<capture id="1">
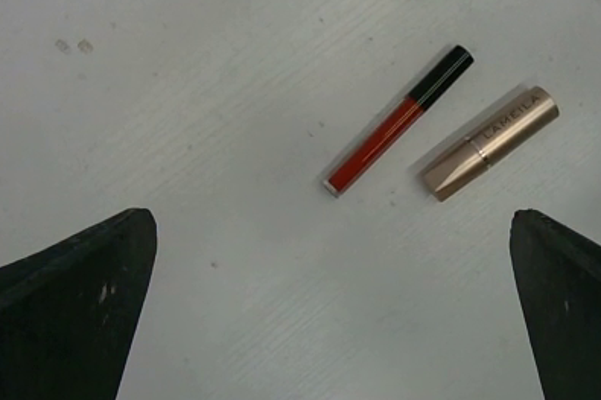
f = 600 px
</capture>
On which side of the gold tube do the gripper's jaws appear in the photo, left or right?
left
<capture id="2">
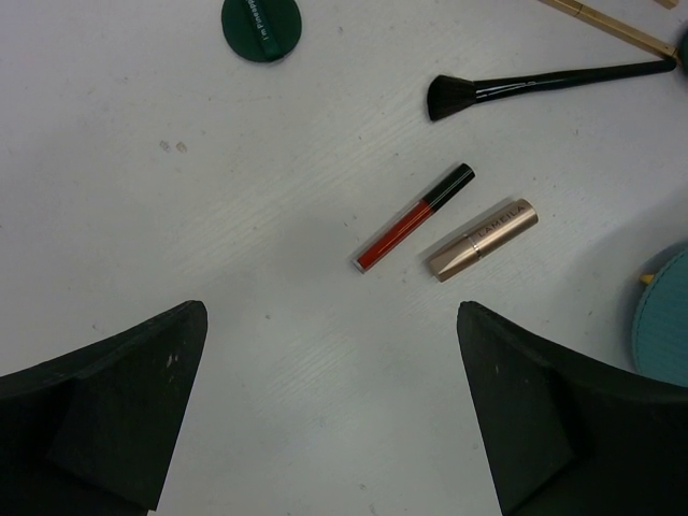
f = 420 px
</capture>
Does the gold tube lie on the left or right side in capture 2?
right
